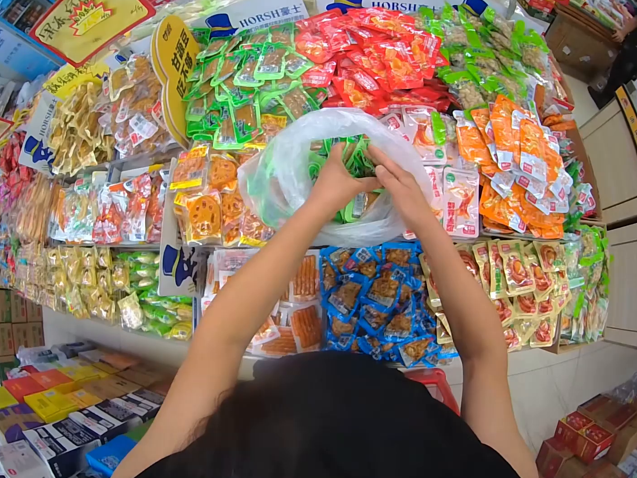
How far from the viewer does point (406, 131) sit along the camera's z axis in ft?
1.593

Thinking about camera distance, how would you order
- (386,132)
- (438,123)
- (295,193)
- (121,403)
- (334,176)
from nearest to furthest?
(386,132) < (334,176) < (295,193) < (438,123) < (121,403)

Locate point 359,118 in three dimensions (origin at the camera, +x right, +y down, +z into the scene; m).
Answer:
(0.056, -0.157, 0.336)

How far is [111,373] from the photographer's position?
121.0 cm

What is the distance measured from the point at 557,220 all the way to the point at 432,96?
371 millimetres

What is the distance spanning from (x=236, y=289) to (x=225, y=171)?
274 mm

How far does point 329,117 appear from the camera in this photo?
356mm

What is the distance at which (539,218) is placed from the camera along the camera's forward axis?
0.426 m

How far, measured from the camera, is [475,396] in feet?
0.825

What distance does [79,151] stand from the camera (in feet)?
1.854

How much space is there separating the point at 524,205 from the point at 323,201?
0.403 meters

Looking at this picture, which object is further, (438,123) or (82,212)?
(82,212)

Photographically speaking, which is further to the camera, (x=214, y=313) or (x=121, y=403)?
(x=121, y=403)

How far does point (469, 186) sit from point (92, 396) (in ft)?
5.500

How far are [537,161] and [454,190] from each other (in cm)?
19.1

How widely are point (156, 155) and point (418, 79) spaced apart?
0.684 meters

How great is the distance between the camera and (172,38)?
414 millimetres

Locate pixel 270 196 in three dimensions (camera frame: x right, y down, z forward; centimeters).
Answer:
(-7.7, -6.9, 44.3)

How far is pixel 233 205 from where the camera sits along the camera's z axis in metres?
0.501

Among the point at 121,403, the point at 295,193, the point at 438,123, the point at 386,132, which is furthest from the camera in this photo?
the point at 121,403

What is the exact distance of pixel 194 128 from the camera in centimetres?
52.3

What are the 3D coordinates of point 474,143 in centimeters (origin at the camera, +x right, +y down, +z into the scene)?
(29.9, -18.2, 44.5)

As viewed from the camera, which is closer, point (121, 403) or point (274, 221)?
point (274, 221)
